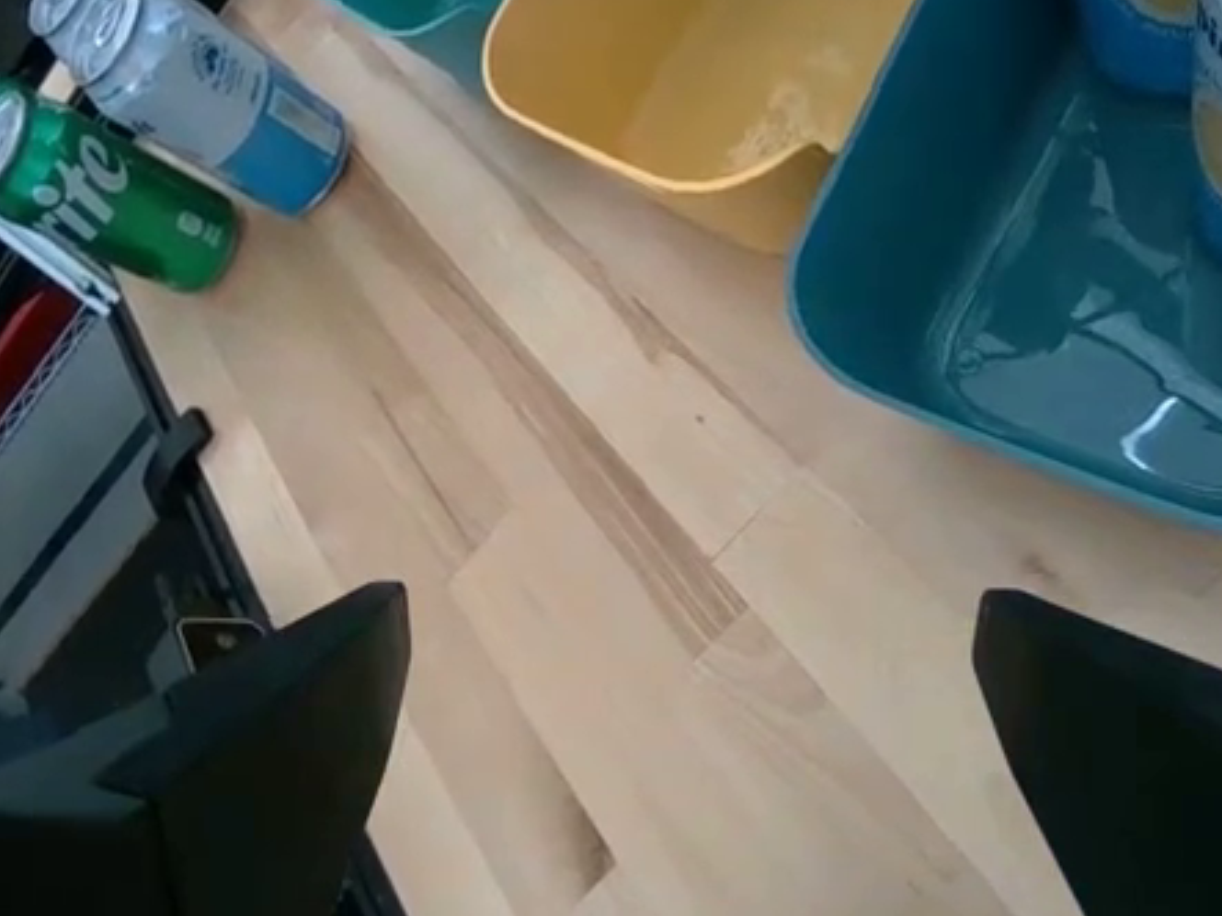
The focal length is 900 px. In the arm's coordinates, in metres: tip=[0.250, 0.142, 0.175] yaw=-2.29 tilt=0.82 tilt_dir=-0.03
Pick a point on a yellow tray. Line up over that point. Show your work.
Yellow tray: pixel (682, 64)
Going straight down, the gripper lands at: (1007, 651)
Error right in the image ≈ -0.102 m
Error up in the image ≈ 0.239 m
Image right, in the arm's axes = (cos(yaw), sin(yaw)) = (cos(-2.29), sin(-2.29)) = (-0.659, -0.752)
Image up, in the arm's axes = (-sin(yaw), cos(yaw)) = (0.752, -0.659)
Move = error right × image right + error up × image up = -0.102 × (-0.659, -0.752) + 0.239 × (0.752, -0.659) = (0.247, -0.081) m
New position = tip + move = (0.250, 0.142) + (0.247, -0.081) = (0.497, 0.061) m
Distance to move = √(0.247² + (-0.081)²) = 0.260 m
Lined up before moving (within 0.02 m)? 0.260 ≥ 0.02, so no
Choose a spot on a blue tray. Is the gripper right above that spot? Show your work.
Blue tray: pixel (1013, 302)
Going straight down, the gripper lands at: (1007, 651)
Error right in the image ≈ 0.012 m
Error up in the image ≈ 0.106 m
Image right, in the arm's axes = (cos(yaw), sin(yaw)) = (cos(-2.29), sin(-2.29)) = (-0.659, -0.752)
Image up, in the arm's axes = (-sin(yaw), cos(yaw)) = (0.752, -0.659)
Move = error right × image right + error up × image up = 0.012 × (-0.659, -0.752) + 0.106 × (0.752, -0.659) = (0.072, -0.079) m
New position = tip + move = (0.250, 0.142) + (0.072, -0.079) = (0.322, 0.063) m
Distance to move = √(0.072² + (-0.079)²) = 0.107 m
Lined up (within 0.02 m)? 0.107 ≥ 0.02, so no
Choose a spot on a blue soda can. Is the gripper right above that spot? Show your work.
Blue soda can: pixel (175, 75)
Going straight down, the gripper lands at: (1007, 651)
Error right in the image ≈ -0.303 m
Error up in the image ≈ 0.255 m
Image right, in the arm's axes = (cos(yaw), sin(yaw)) = (cos(-2.29), sin(-2.29)) = (-0.659, -0.752)
Image up, in the arm's axes = (-sin(yaw), cos(yaw)) = (0.752, -0.659)
Move = error right × image right + error up × image up = -0.303 × (-0.659, -0.752) + 0.255 × (0.752, -0.659) = (0.391, 0.060) m
New position = tip + move = (0.250, 0.142) + (0.391, 0.060) = (0.641, 0.202) m
Distance to move = √(0.391² + 0.060²) = 0.396 m
Lined up (within 0.02 m)? 0.396 ≥ 0.02, so no
